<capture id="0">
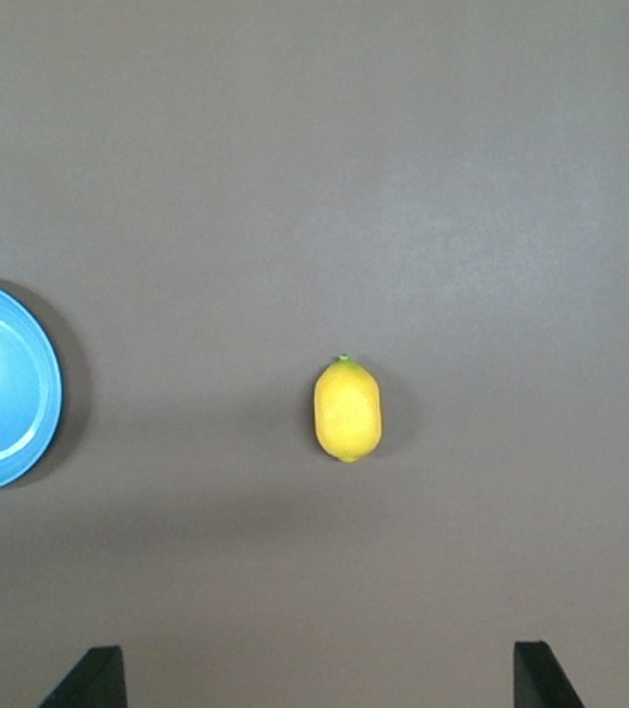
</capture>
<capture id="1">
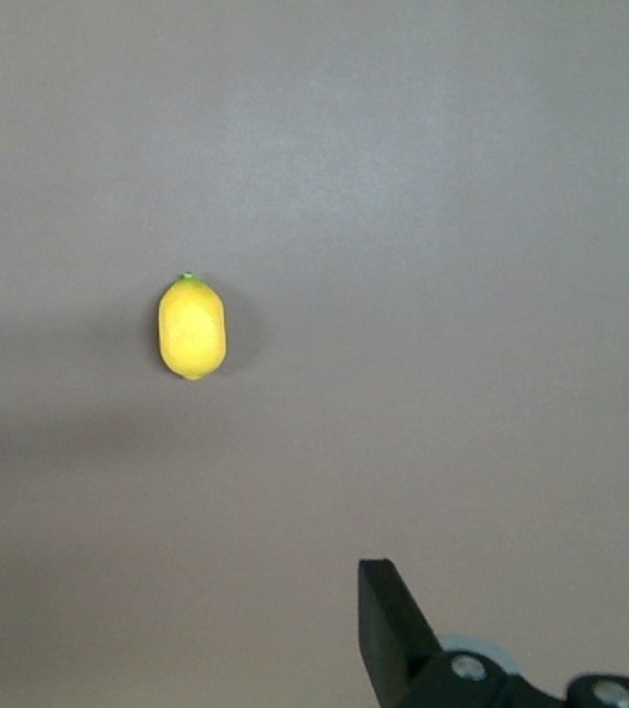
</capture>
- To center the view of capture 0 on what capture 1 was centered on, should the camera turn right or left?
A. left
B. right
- B. right
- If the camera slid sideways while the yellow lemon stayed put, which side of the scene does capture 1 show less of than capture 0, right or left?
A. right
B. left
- B. left
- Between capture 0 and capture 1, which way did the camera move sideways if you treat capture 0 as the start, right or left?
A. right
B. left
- A. right
